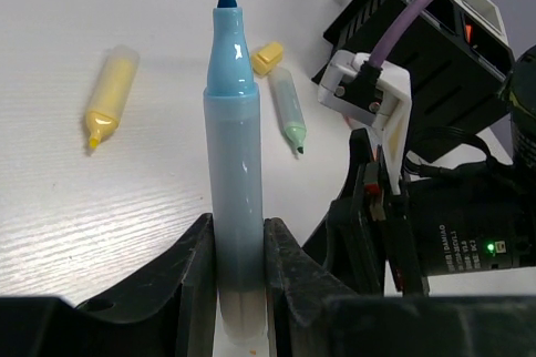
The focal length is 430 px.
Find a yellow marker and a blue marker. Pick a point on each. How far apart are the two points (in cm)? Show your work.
Yellow marker: pixel (104, 112), depth ≈ 30.7 cm
Blue marker: pixel (232, 99), depth ≈ 10.4 cm
Gap across the image ≈ 10.7 cm
Depth gap = 30.7 - 10.4 = 20.3 cm
Straight-line distance = √(gap across the image² + depth gap²) = √(10.7² + 20.3²) = 22.9 cm
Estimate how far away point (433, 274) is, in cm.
23.8
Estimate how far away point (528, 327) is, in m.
0.034
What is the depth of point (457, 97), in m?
0.460
